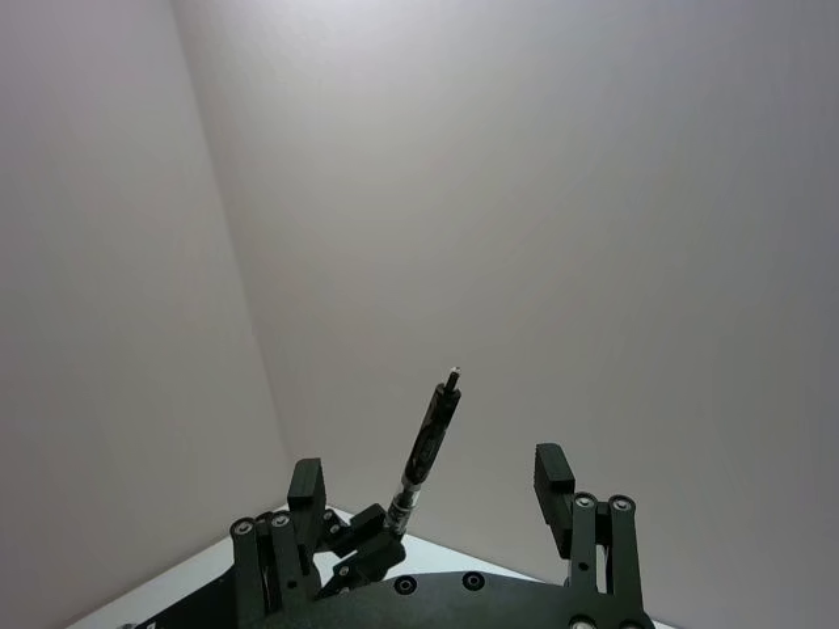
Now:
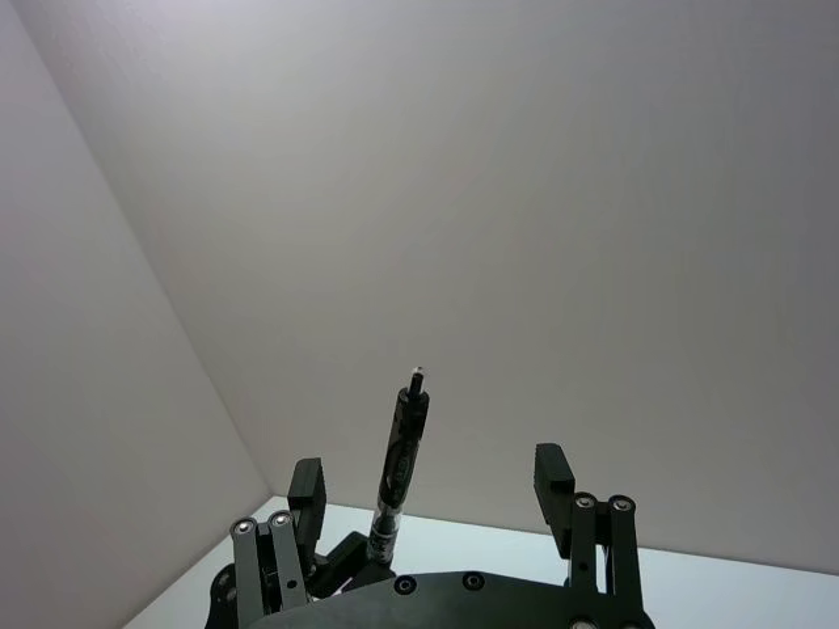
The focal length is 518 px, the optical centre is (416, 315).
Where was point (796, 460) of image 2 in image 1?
[817, 558]
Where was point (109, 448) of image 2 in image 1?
[168, 414]
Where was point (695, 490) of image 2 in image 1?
[709, 568]
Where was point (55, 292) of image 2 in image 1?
[155, 267]
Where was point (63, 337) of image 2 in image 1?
[152, 307]
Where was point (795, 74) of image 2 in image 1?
out of view
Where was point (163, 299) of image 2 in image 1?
[242, 291]
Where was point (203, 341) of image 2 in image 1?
[269, 336]
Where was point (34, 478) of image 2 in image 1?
[102, 426]
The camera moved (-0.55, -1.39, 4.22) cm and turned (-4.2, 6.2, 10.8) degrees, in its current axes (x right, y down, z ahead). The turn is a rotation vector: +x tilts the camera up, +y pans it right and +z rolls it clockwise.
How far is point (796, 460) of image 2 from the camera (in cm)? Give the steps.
Same point in image 1: (817, 558)
Lens distortion: small
Corrected for the turn = (817, 558) rotated by (4.2, -6.2, -10.8) degrees = (756, 432)
Disparity in x = 756 - 796 = -40 px
Pixels from centre = 756 - 416 = 340 px
Depth = (focal length * move right - pixels from centre * move ahead) / disparity = (518 * (-0.55) - 340 * 4.22) / (-40) = (-284.9 - 1434.8) / (-40) = -1719.7 / (-40) = 43.0 cm
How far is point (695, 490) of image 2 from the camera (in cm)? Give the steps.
Same point in image 1: (709, 568)
Lens distortion: small
Corrected for the turn = (709, 568) rotated by (4.2, -6.2, -10.8) degrees = (667, 462)
Disparity in x = 667 - 695 = -28 px
Pixels from centre = 667 - 416 = 251 px
Depth = (focal length * move right - pixels from centre * move ahead) / disparity = (518 * (-0.55) - 251 * 4.22) / (-28) = (-284.9 - 1059.22) / (-28) = -1344.12 / (-28) = 48.0 cm
